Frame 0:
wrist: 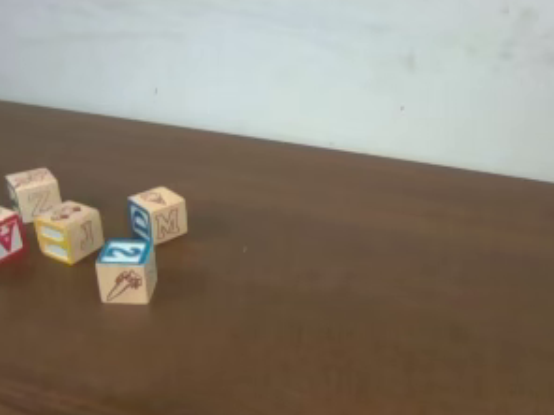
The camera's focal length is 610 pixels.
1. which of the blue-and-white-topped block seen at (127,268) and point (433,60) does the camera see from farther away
point (433,60)
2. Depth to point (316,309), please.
39.7 cm
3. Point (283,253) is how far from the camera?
45.9 cm
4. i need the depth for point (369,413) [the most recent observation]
31.5 cm
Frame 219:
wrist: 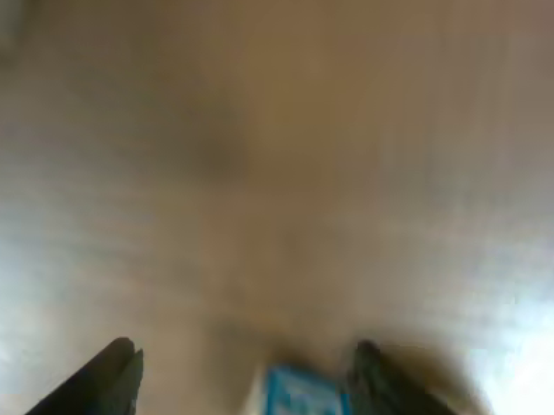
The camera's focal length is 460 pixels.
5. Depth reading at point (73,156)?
13.5 cm
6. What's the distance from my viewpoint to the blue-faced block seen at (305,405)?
14.3 cm
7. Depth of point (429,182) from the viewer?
13.1 cm
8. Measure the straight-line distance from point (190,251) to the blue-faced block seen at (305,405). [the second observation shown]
6.0 cm
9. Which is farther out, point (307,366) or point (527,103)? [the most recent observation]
point (307,366)
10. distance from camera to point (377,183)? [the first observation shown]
56.7 cm
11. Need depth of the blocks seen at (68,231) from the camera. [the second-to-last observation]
43.0 cm
